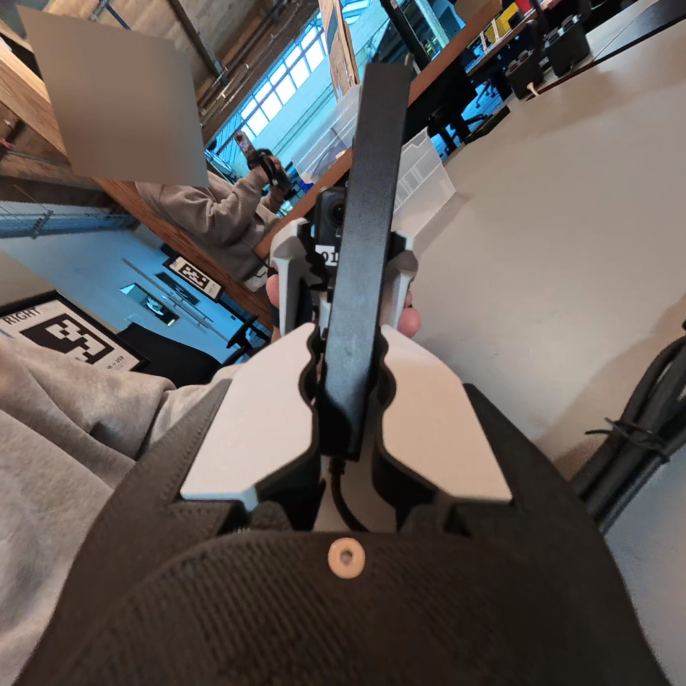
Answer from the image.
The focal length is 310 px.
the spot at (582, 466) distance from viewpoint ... 4.4 inches
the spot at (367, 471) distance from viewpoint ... 8.3 inches
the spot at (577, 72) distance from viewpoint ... 18.4 inches
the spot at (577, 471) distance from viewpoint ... 4.8 inches
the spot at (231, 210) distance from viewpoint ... 43.5 inches
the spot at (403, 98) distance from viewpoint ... 4.8 inches
